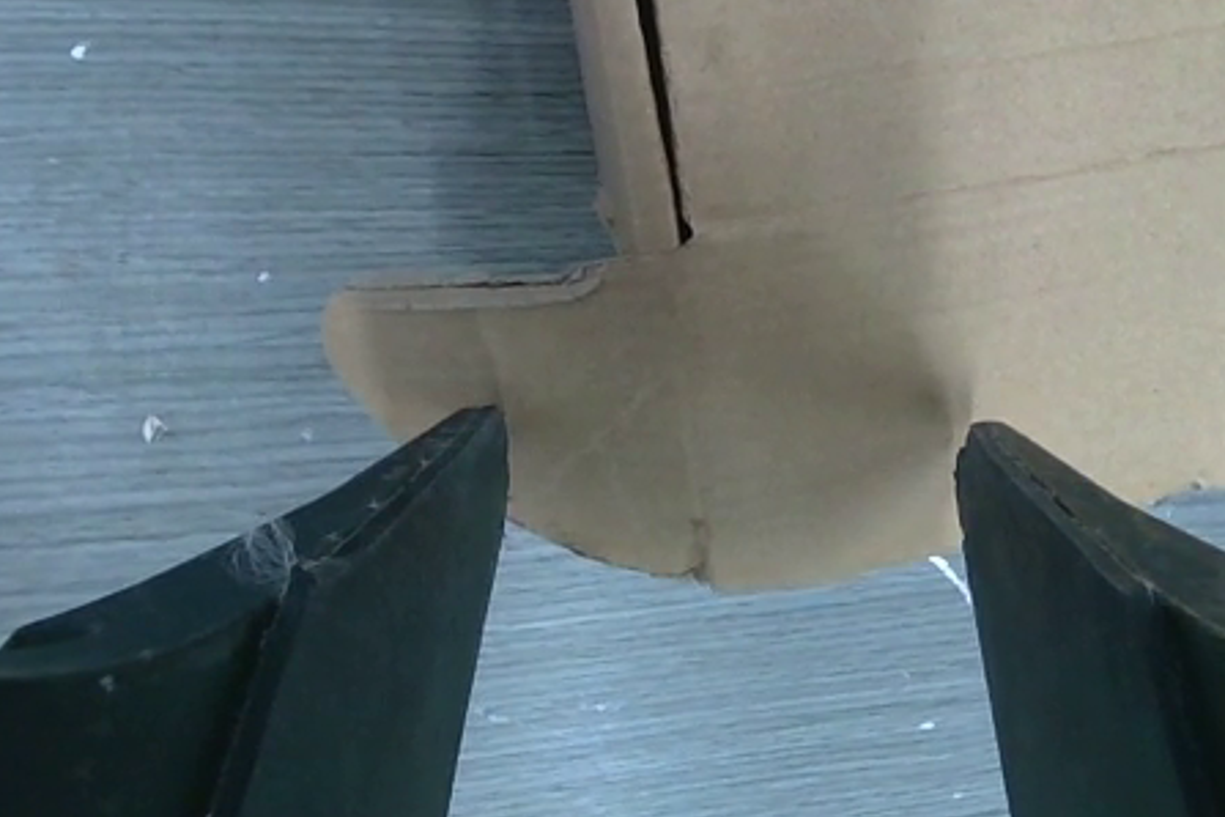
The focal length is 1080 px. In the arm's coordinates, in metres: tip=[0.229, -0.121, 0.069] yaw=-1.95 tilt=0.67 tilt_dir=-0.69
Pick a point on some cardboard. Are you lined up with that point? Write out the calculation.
Cardboard: pixel (1124, 9)
Spot straight below the gripper: (722, 426)
Error right in the image ≈ 0.054 m
Error up in the image ≈ 0.057 m
Image right, in the arm's axes = (cos(yaw), sin(yaw)) = (cos(-1.95), sin(-1.95)) = (-0.370, -0.929)
Image up, in the arm's axes = (-sin(yaw), cos(yaw)) = (0.929, -0.370)
Move = error right · image right + error up · image up = 0.054 · (-0.370, -0.929) + 0.057 · (0.929, -0.370) = (0.033, -0.071) m
New position = tip + move = (0.229, -0.121) + (0.033, -0.071) = (0.262, -0.192) m
Distance to move = √(0.033² + (-0.071)²) = 0.078 m
Lined up (within 0.02 m)? 0.078 ≥ 0.02, so no
